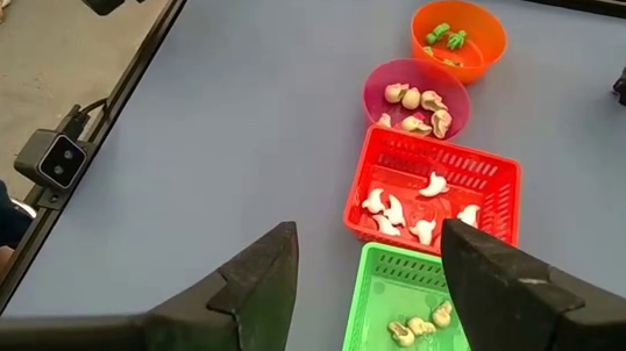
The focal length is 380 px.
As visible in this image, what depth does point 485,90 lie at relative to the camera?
0.468 meters

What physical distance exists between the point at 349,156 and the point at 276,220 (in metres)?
0.109

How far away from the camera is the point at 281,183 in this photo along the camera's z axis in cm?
40.7

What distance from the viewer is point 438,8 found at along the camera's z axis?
48.1 cm

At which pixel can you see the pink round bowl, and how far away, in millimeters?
(375, 92), 437 millimeters

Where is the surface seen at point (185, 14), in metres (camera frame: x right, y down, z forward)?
(-0.174, -0.221, 0.529)

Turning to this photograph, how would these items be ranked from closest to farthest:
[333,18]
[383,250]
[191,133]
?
[383,250]
[191,133]
[333,18]

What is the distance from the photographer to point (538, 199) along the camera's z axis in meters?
0.396

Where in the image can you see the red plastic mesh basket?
(485, 180)

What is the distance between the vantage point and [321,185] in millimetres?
405

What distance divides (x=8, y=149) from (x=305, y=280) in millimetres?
1569

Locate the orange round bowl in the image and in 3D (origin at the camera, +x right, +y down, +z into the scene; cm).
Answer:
[485, 23], at (22.2, -19.5, 47.1)

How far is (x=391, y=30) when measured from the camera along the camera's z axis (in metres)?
0.514

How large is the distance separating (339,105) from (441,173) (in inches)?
5.80

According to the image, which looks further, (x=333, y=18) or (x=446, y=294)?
(x=333, y=18)

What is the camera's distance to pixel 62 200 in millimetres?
393

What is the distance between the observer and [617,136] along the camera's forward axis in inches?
17.08

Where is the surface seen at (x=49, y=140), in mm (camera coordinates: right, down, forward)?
(-247, -33, 366)

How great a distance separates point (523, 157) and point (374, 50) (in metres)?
0.230

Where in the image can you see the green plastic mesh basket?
(402, 300)

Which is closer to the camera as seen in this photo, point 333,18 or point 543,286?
point 543,286
